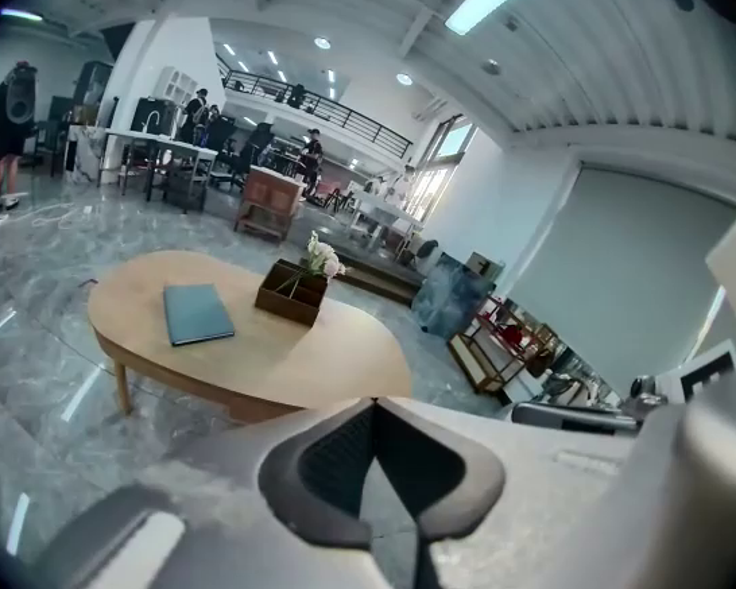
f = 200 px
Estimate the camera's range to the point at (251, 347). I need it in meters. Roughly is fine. 0.44 m
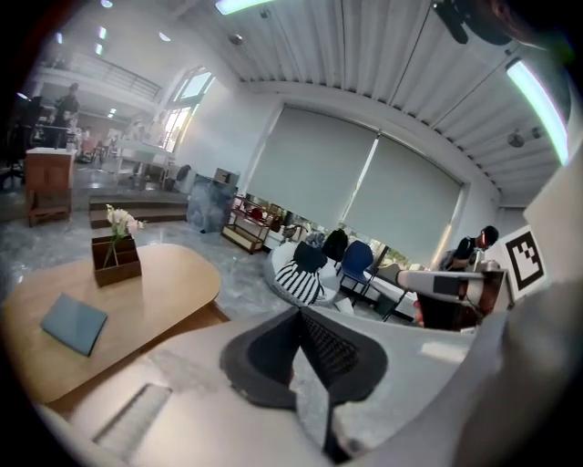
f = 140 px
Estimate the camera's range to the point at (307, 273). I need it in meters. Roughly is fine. 1.58 m
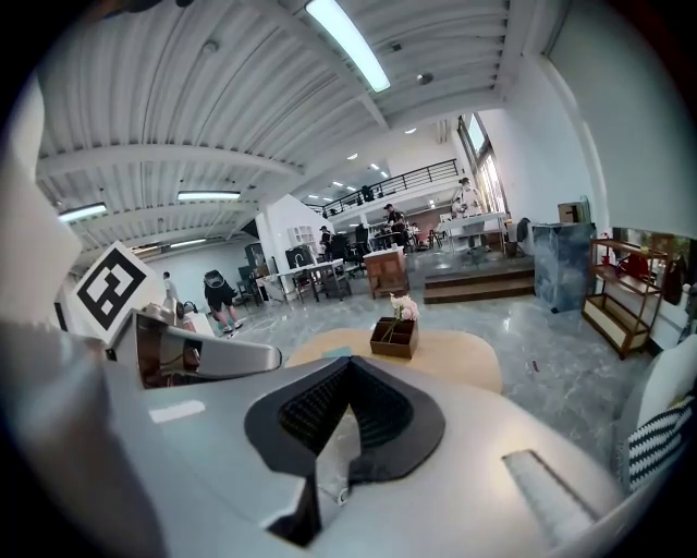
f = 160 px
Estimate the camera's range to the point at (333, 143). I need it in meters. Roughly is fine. 2.38 m
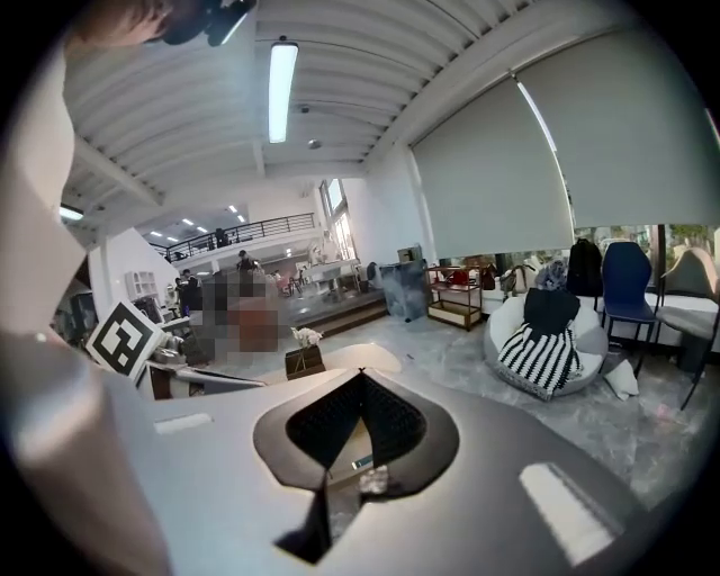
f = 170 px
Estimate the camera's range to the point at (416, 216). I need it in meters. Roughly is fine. 2.25 m
